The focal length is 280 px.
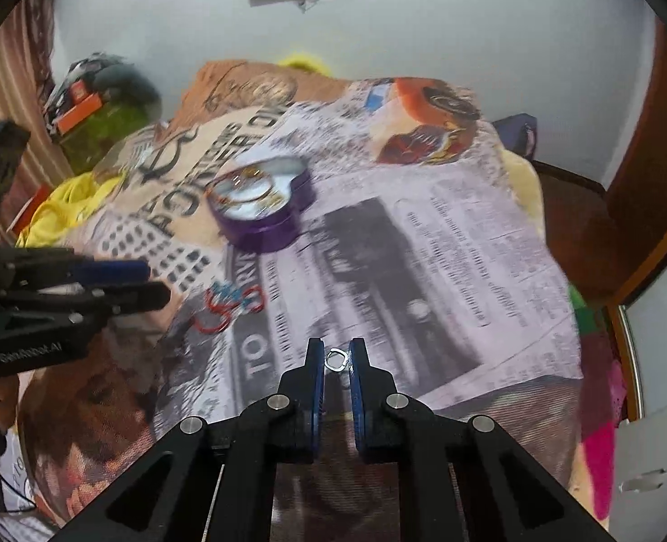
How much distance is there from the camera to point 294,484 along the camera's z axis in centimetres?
10.3

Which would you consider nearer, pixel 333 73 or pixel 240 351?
pixel 240 351

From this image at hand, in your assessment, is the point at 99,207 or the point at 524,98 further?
the point at 524,98

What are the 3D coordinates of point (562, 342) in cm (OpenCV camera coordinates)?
(16.6, 5.0, 14.7)

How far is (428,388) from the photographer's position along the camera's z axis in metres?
0.13

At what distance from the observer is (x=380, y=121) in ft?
1.52

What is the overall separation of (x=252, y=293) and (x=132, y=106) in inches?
71.30

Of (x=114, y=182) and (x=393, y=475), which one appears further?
(x=114, y=182)

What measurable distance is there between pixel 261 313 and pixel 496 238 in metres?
0.20

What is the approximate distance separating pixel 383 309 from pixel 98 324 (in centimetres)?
16.5

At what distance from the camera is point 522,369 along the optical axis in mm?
134

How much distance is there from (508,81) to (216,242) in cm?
155.3

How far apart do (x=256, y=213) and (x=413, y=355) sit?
15.7 centimetres

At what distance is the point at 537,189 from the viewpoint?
366 mm

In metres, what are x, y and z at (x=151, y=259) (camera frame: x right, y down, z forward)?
(-0.156, -0.011, 0.202)

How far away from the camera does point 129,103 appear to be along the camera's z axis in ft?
3.62

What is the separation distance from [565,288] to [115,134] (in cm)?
186.5

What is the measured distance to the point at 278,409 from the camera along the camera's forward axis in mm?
73

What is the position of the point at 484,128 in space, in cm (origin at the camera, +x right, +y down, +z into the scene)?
(30.3, -28.8, 44.8)

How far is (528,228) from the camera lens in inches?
8.99

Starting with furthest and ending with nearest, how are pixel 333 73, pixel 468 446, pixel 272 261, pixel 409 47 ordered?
pixel 333 73 > pixel 409 47 > pixel 272 261 > pixel 468 446

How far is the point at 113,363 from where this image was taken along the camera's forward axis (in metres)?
0.13

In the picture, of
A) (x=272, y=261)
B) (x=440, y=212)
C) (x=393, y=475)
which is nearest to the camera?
(x=393, y=475)
